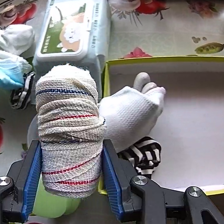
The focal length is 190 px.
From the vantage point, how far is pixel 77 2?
0.697 feet

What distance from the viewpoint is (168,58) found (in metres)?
0.211

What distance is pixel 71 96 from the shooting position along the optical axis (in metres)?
0.105

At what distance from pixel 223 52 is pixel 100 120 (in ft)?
0.773

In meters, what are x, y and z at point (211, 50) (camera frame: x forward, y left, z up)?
(0.239, -0.154, 0.085)

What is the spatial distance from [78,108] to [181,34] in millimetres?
223

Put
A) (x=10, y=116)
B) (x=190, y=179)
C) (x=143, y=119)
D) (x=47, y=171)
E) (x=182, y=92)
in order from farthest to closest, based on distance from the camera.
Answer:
(x=10, y=116), (x=182, y=92), (x=190, y=179), (x=143, y=119), (x=47, y=171)

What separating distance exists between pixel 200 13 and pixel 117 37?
0.502 ft

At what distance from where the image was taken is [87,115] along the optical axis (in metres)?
0.107

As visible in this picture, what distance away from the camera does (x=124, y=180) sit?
0.085 metres

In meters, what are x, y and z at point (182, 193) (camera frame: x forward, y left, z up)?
(0.083, -0.037, -0.041)

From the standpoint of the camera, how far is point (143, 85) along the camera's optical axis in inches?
7.87

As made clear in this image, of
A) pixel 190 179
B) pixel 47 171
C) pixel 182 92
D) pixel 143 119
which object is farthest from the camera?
pixel 182 92

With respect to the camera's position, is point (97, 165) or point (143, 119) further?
point (143, 119)

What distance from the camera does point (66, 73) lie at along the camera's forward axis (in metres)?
0.106

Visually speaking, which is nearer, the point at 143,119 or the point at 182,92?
the point at 143,119

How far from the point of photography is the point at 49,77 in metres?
0.104

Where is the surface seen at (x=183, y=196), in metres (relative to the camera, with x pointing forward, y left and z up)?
(0.081, -0.037, -0.041)

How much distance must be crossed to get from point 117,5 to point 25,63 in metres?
0.183

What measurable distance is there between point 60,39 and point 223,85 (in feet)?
0.725

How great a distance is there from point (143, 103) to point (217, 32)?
7.83 inches

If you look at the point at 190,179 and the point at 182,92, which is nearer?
the point at 190,179

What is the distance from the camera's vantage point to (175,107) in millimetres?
226
